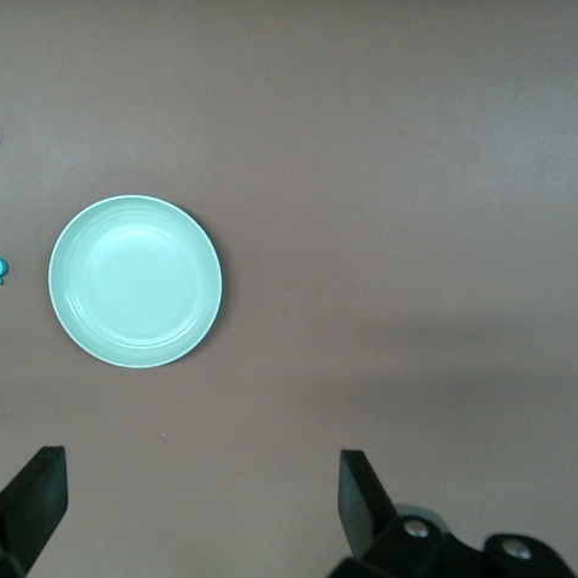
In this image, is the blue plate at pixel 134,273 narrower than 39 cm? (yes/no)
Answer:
yes
